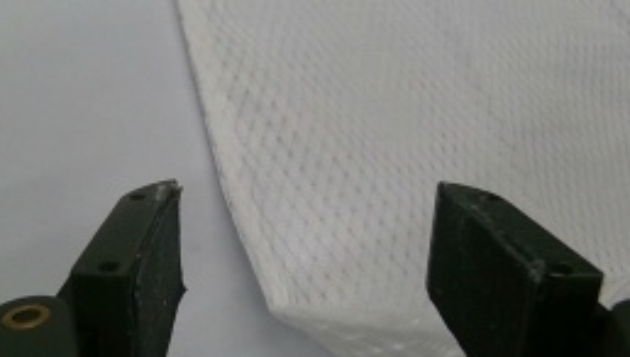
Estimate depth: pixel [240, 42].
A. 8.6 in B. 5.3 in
A. 8.6 in
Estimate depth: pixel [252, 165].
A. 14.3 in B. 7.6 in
B. 7.6 in
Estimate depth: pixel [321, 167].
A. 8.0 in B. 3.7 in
A. 8.0 in
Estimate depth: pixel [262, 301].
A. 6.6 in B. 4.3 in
A. 6.6 in
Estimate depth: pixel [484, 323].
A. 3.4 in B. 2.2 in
A. 3.4 in
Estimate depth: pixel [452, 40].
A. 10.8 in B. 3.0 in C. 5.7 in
A. 10.8 in
